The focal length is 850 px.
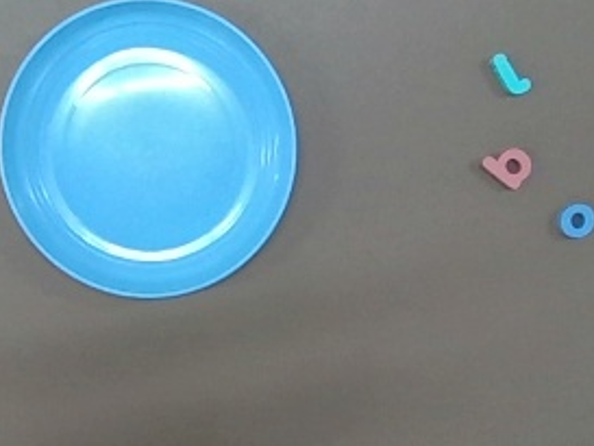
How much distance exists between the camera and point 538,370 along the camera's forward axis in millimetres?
638

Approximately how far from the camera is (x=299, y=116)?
59.4 cm

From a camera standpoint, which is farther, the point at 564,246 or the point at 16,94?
the point at 564,246

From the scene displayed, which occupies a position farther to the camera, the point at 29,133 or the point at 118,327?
the point at 118,327

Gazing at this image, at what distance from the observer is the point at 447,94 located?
1.992ft

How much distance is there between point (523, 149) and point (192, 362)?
0.279 metres

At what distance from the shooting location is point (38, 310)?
0.581m

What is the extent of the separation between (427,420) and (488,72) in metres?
0.254

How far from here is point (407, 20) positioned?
1.961 ft

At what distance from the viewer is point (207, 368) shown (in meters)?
0.603

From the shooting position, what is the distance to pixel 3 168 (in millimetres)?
545

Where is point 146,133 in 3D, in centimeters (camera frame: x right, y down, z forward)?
(-10.3, -6.1, 57.5)

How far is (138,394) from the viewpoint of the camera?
598 millimetres

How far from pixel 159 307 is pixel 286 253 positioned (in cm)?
9.8

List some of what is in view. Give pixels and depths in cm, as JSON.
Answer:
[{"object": "blue plate", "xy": [151, 151], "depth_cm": 57.7}]

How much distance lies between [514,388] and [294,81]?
10.91 inches

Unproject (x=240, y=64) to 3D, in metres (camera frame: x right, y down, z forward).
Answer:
(-0.039, -0.105, 0.569)

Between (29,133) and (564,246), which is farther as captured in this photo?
(564,246)
